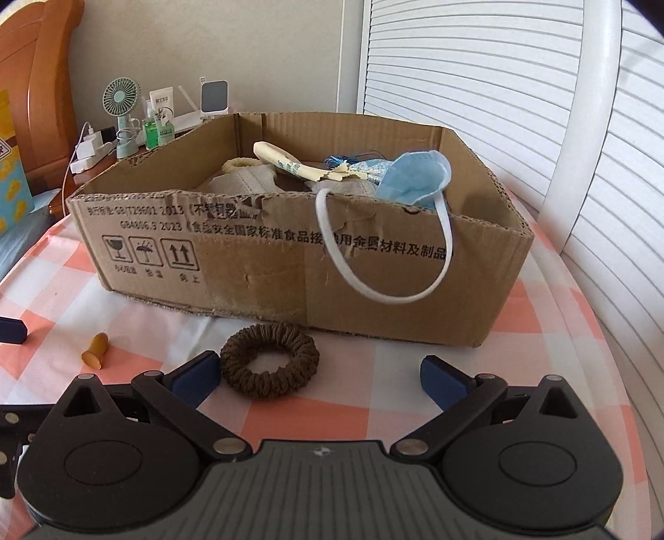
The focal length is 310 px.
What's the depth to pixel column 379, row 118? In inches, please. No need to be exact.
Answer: 12 in
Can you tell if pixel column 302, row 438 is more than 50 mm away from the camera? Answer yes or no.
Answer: yes
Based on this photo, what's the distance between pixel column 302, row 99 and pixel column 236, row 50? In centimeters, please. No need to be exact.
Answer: 27 cm
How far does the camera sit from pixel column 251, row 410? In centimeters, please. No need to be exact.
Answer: 14 cm
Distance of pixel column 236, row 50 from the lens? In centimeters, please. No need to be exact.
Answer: 69 cm
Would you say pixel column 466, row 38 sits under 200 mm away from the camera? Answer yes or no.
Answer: no
